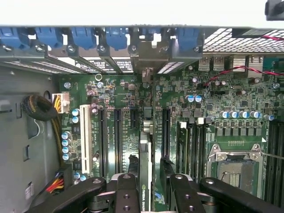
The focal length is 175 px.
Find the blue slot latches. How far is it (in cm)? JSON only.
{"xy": [115, 37], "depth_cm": 10.1}
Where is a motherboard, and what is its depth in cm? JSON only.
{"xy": [213, 107], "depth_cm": 22.7}
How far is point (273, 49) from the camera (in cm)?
17.6
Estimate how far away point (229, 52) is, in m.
0.184
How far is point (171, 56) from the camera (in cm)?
11.5
